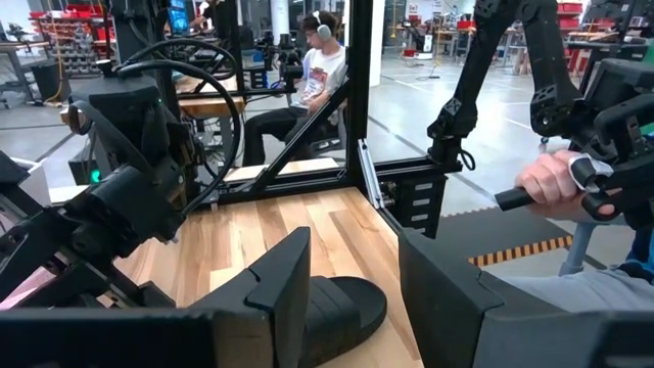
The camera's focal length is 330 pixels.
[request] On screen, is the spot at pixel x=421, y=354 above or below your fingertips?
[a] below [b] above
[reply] [a] below
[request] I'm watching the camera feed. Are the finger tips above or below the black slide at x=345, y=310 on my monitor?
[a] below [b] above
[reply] [b] above
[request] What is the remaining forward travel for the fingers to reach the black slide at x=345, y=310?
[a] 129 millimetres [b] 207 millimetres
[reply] [b] 207 millimetres
